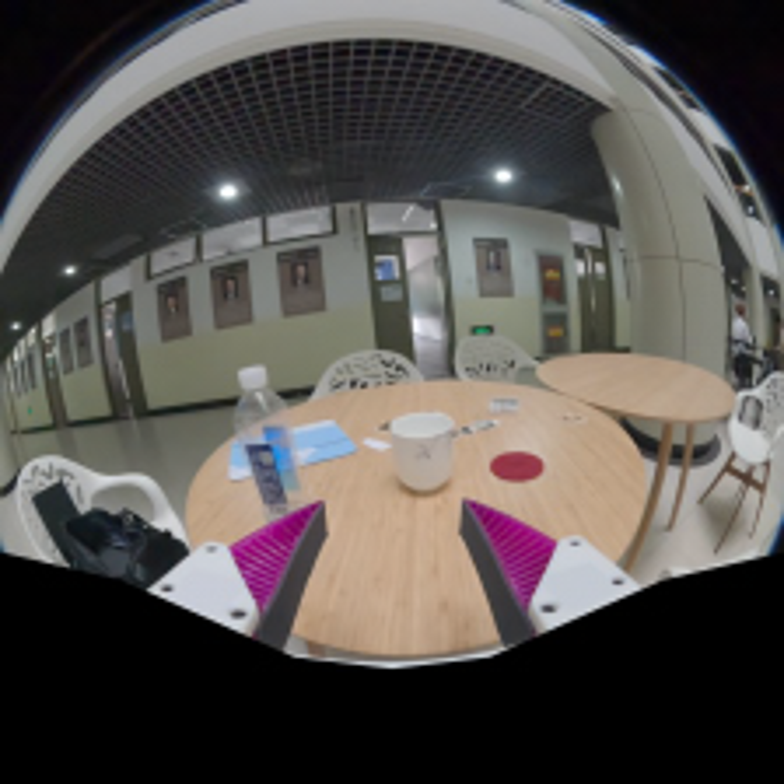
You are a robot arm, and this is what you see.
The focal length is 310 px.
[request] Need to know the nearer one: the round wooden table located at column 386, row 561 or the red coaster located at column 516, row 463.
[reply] The round wooden table, I think.
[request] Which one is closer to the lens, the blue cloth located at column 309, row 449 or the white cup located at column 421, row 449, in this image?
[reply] Looks like the white cup.
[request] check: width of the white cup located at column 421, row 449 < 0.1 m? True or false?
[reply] True
